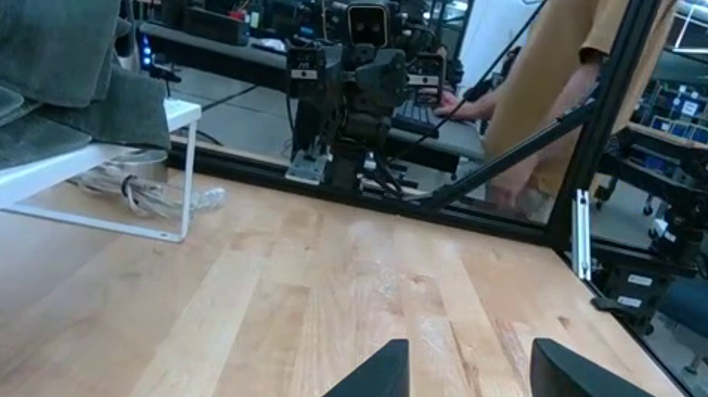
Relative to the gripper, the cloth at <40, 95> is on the left.
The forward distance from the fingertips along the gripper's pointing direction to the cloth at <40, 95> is 15 centimeters.
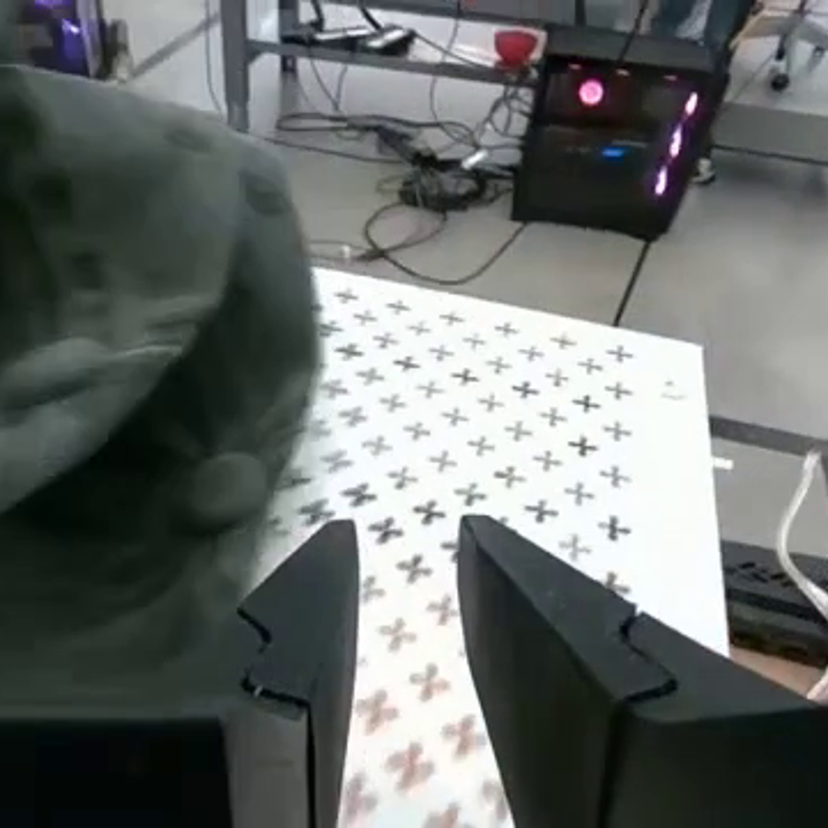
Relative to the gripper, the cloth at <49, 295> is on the left.
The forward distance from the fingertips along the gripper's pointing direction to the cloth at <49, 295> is 4 centimeters.
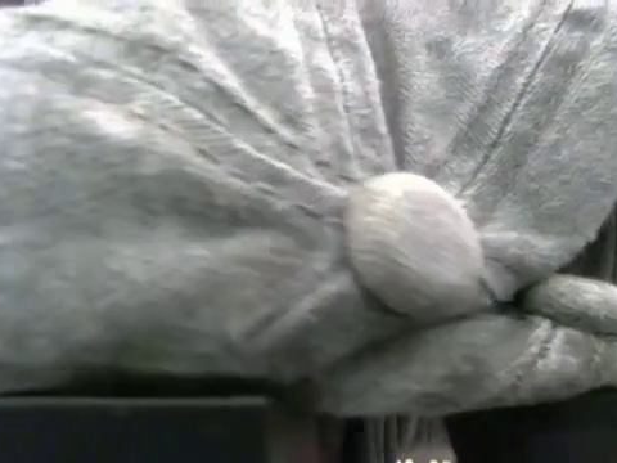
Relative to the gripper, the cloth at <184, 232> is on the left.
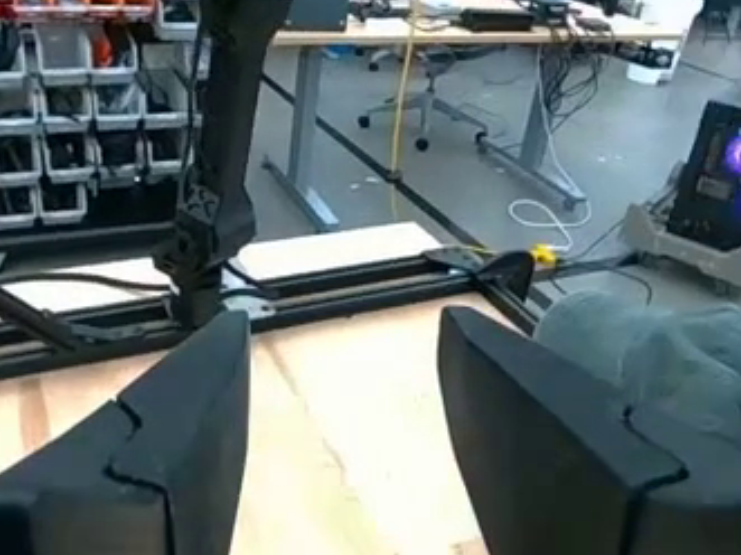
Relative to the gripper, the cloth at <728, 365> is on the right.
